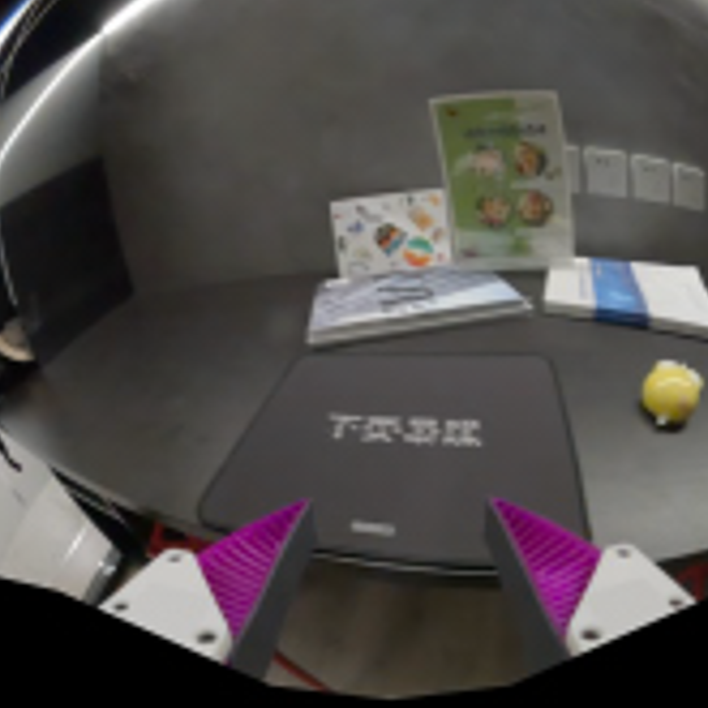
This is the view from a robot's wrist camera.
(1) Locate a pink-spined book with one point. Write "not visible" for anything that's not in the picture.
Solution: not visible
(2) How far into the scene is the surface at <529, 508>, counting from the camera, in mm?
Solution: 222 mm.
